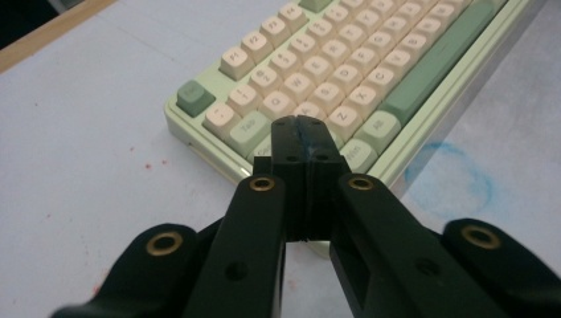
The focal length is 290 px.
Which of the surface at (48, 119) or the surface at (316, 61) is the shorter distance from the camera?
surface at (316, 61)
dist the surface at (1, 84) to the surface at (113, 198)? I need it in m.
0.21
Does the camera see the surface at (221, 131) from a shorter distance than the surface at (1, 84)? Return a boolean.
True
What's the camera depth reading for the surface at (412, 77)? I need it in m.
0.17
How far into the scene is the surface at (113, 198), counting from the camera? I need it in m.
0.19
What distance separates the surface at (62, 206) from the camera? I need it in m.
0.19
